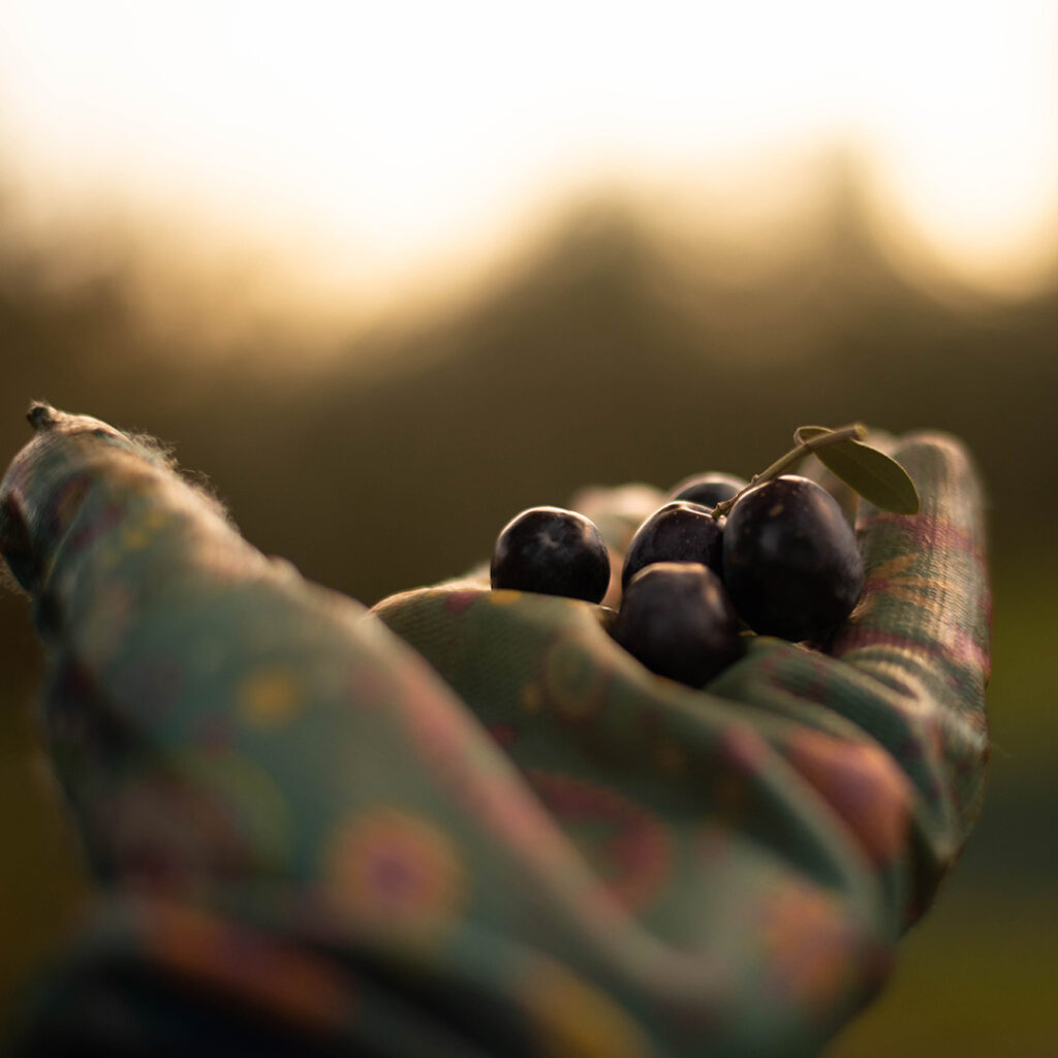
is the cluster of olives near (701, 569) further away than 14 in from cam no
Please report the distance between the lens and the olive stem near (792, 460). 20.3 cm
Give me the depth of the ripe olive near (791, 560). 18.8 cm
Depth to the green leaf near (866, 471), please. 20.9 cm
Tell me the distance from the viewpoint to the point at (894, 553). 21.4 cm
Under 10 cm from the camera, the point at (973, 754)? no
